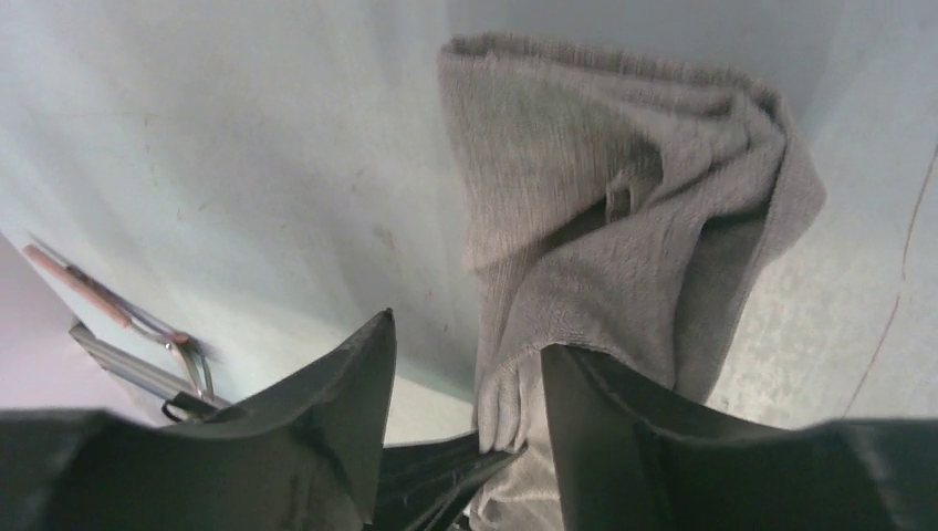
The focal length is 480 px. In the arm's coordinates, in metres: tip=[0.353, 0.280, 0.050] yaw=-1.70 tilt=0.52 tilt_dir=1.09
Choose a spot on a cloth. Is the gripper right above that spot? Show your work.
Cloth: at (643, 187)
Going straight down, the gripper lands at: (485, 295)
Error right in the picture ≈ 0.039 m
Error up in the picture ≈ 0.049 m
Picture right, in the arm's axes = (cos(yaw), sin(yaw)) = (cos(-1.70), sin(-1.70)) = (-0.129, -0.992)
Picture up, in the arm's axes = (-sin(yaw), cos(yaw)) = (0.992, -0.129)
Move = error right × picture right + error up × picture up = 0.039 × (-0.129, -0.992) + 0.049 × (0.992, -0.129) = (0.044, -0.045) m
Target = tip + move = (0.353, 0.280) + (0.044, -0.045) = (0.397, 0.235) m
Distance to move = √(0.044² + (-0.045)²) = 0.063 m
Lined up (within 0.02 m)? 0.063 ≥ 0.02, so no
